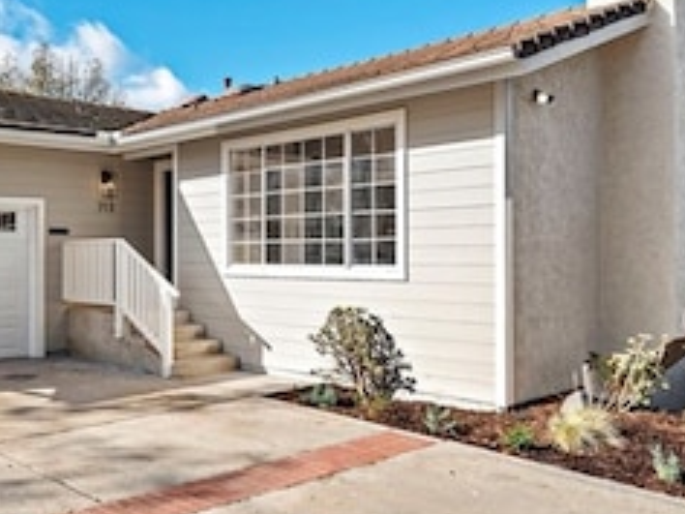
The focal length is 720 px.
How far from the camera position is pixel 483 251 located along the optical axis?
7848 mm

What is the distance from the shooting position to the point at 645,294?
929 centimetres

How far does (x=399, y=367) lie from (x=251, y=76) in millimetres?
7636

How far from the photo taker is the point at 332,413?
7282 millimetres

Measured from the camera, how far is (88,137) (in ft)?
33.2

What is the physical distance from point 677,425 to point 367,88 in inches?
166

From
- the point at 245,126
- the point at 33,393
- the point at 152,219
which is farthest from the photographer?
the point at 152,219

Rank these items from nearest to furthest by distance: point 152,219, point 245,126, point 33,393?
point 33,393 < point 245,126 < point 152,219

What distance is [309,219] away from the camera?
9.09 meters

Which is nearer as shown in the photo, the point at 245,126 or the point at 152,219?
the point at 245,126

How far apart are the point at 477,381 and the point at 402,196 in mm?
2062

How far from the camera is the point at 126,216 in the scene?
36.7 ft

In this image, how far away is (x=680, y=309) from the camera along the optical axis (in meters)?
9.35

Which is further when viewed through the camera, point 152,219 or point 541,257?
point 152,219

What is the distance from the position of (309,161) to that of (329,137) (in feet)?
1.29

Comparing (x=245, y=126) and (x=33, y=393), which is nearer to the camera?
(x=33, y=393)

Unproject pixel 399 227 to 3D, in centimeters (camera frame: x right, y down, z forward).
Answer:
(47, -32, 830)

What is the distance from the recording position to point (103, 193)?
10787 millimetres

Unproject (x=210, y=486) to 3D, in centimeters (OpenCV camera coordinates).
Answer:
(-94, 158, 489)

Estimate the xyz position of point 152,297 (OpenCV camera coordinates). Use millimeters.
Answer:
(-2509, 531, 9029)

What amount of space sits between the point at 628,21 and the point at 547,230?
250cm

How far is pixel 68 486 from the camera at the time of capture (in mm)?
4564

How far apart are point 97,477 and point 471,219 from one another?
4649mm
